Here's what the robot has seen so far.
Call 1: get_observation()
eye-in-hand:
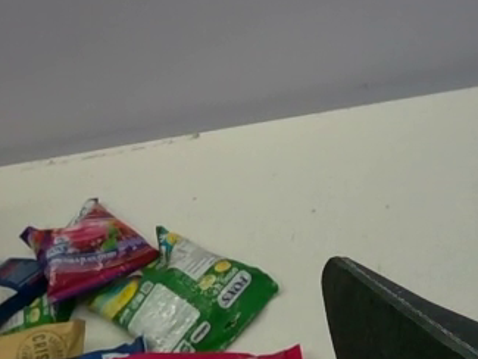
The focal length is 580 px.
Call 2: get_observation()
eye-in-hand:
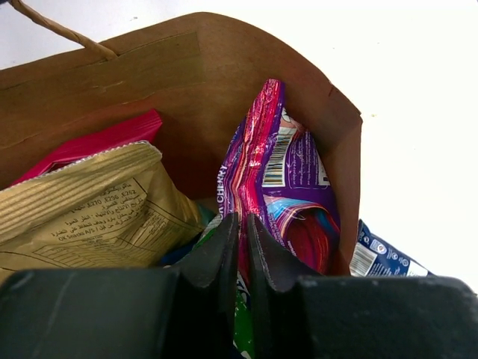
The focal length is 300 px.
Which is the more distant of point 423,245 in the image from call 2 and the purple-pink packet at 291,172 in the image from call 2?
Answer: Point 423,245 in the image from call 2.
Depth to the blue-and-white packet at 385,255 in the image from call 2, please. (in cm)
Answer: Maybe 33.9 cm.
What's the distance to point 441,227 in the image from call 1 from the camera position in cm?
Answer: About 59.0 cm.
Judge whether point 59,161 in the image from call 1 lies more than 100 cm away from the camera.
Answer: no
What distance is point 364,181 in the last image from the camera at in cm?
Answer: It's 38.1 cm away.
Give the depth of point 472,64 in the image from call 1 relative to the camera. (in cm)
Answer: 76.4 cm, roughly.
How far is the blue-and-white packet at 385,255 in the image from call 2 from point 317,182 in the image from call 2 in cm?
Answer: About 22.7 cm apart.
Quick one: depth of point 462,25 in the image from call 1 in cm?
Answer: That's 73.4 cm.
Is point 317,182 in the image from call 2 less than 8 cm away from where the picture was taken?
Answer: no
